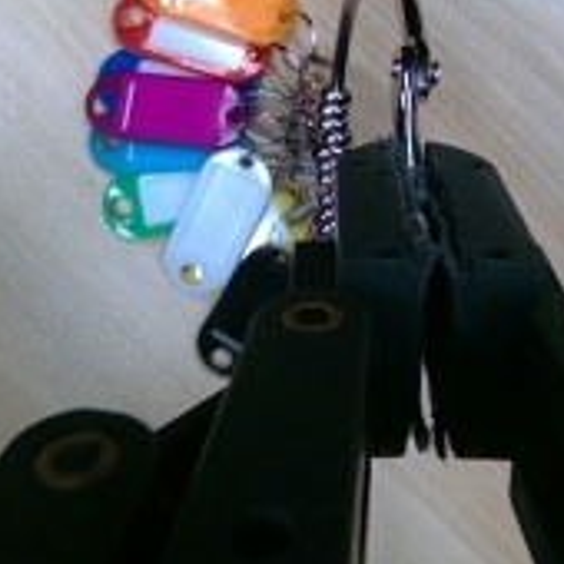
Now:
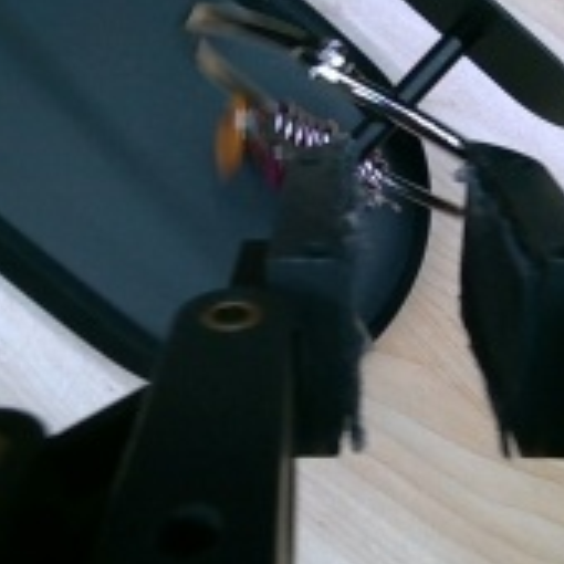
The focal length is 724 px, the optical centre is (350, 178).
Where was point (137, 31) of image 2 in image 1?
out of view
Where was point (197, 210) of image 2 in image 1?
out of view
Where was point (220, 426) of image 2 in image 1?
on the gripper
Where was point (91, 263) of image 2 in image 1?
out of view
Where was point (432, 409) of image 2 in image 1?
out of view
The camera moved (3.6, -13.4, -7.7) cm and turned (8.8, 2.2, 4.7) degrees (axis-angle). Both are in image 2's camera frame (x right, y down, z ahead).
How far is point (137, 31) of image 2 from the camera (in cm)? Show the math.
Same point in image 1: out of view, so can't triangulate
Depth by eye ~ 30.6 cm
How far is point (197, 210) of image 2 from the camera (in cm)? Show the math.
Same point in image 1: out of view, so can't triangulate
Depth by eye ~ 30.4 cm
